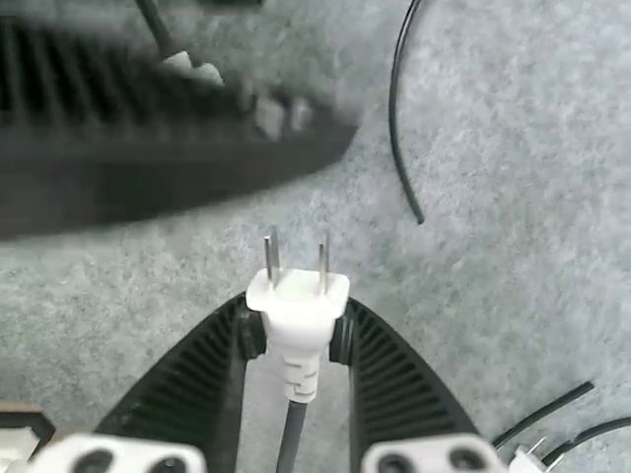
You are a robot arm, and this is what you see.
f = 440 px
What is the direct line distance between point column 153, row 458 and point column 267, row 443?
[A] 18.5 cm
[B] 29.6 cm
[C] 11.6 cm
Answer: A
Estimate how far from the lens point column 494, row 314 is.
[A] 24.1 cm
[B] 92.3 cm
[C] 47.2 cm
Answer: A
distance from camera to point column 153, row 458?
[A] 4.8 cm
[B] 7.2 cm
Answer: B
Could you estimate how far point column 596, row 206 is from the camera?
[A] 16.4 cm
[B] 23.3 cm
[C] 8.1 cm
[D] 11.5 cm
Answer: B
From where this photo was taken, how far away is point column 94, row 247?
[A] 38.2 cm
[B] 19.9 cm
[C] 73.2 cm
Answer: B
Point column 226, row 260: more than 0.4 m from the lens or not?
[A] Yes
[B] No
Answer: B
